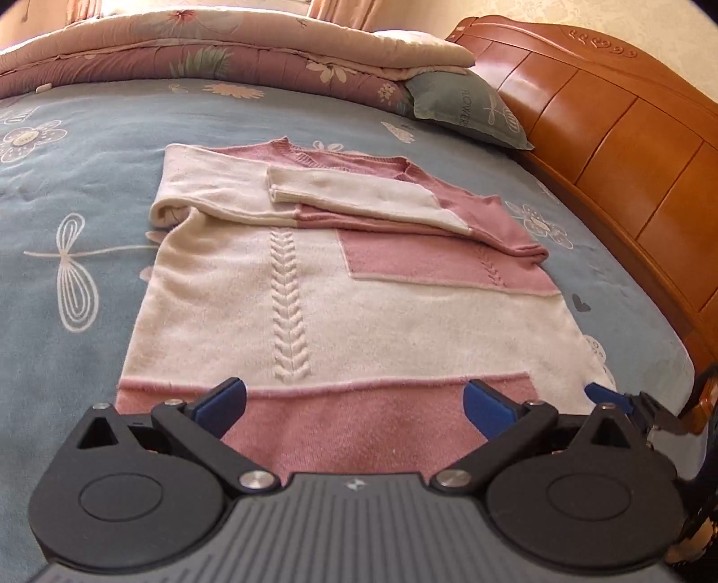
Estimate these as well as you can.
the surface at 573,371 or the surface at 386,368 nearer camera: The surface at 386,368.
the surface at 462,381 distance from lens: 22.4 cm.
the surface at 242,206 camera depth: 28.4 cm.
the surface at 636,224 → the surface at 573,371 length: 65.7 cm.
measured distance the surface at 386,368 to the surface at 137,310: 16.7 cm.
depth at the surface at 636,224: 61.0 cm.
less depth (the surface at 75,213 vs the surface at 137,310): The surface at 137,310.
